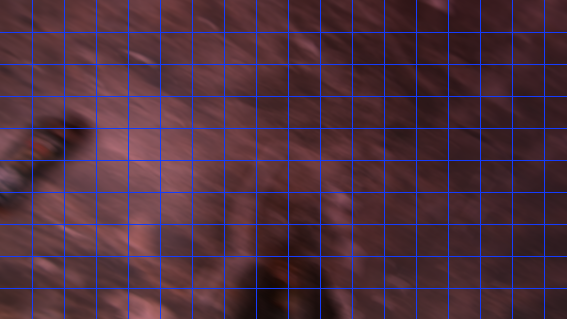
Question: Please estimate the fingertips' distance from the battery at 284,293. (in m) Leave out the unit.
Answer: 0.005

